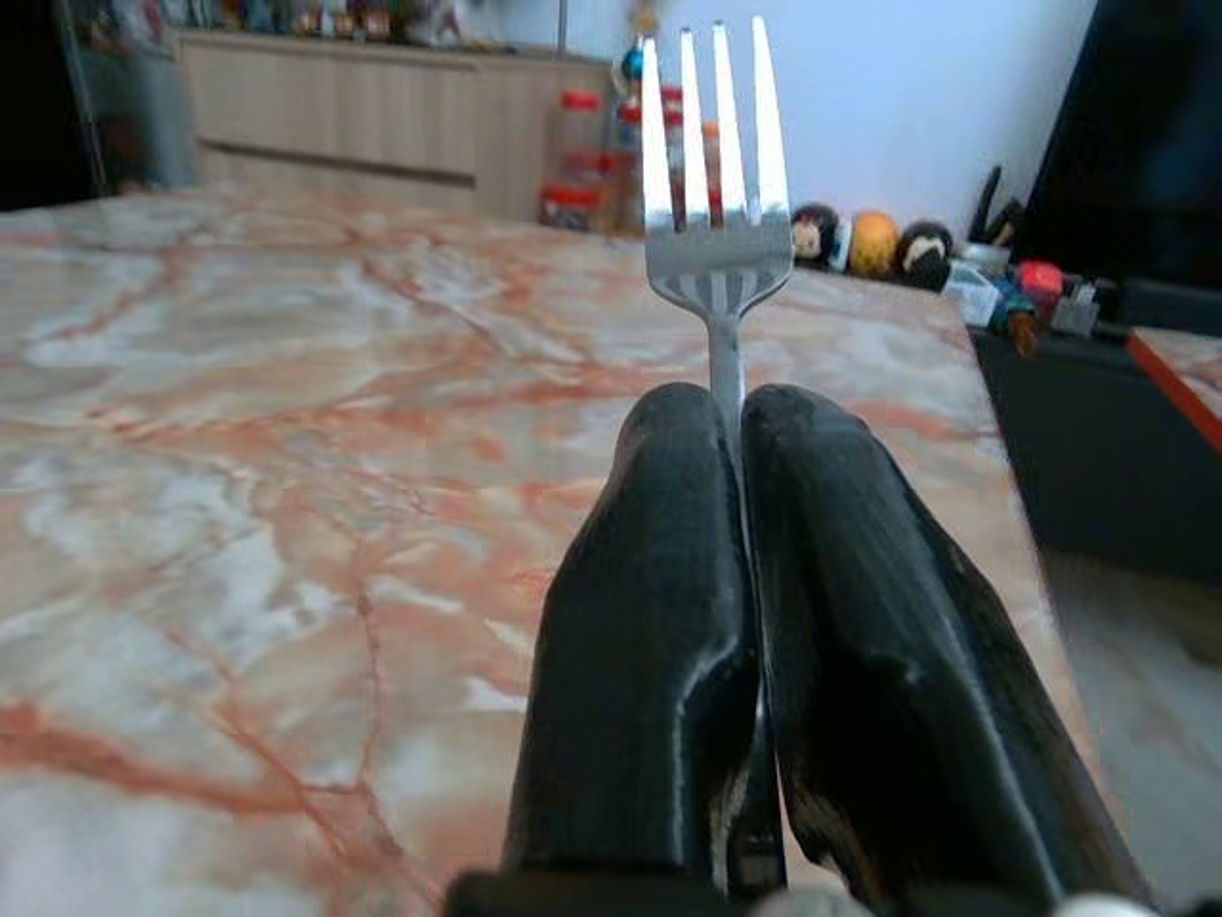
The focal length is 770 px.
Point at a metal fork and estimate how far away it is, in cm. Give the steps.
Location: (711, 268)
Edges: (645, 247), (792, 237)
Apparent size = sqrt((792 - 645)**2 + (247 - 237)**2) = 147 px
Real size ~ 2.4 cm
Depth = focal length * real size / apparent size = 770 * 2.4 / 147 = 12.6 cm
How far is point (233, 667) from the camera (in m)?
0.235
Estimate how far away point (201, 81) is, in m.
1.240
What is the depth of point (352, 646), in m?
0.246
